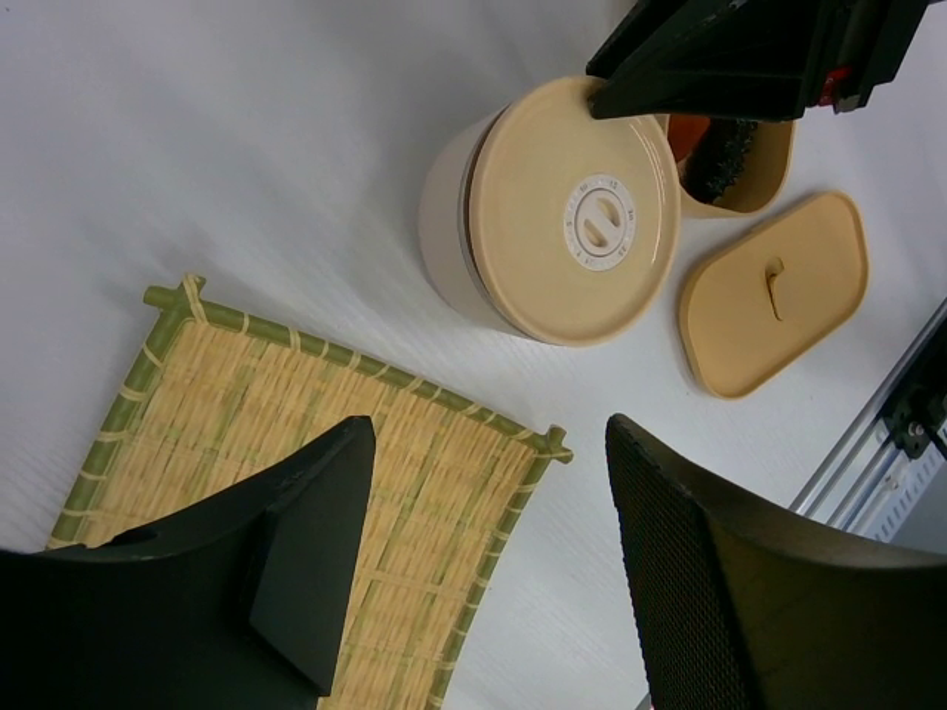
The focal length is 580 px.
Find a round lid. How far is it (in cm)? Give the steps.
Location: (573, 207)
Endpoints: (574, 77), (574, 345)
Span in pixels = 345 - 77 = 268 px
Actual span ≈ 11.1 cm
Depth = focal length × actual span / span in pixels = 580 × 11.1 / 268 = 24.0 cm
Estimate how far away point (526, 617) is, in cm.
36.0
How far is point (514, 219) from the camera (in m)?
0.23
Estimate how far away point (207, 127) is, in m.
0.25
